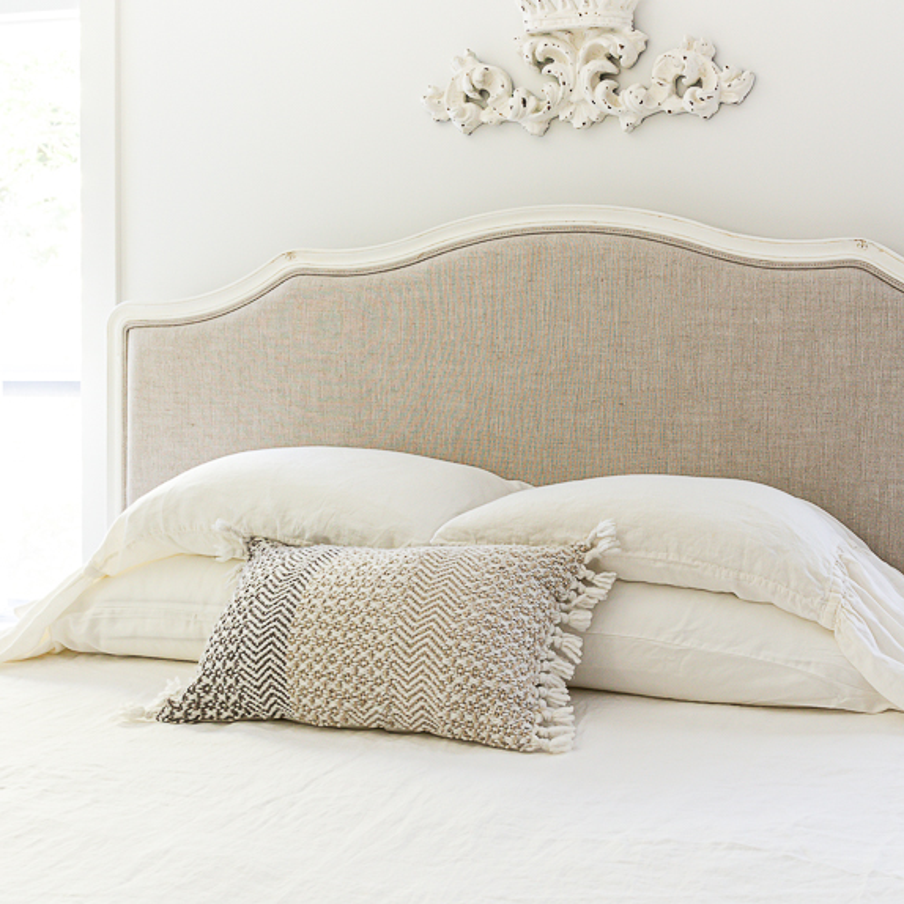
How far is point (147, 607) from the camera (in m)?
1.965
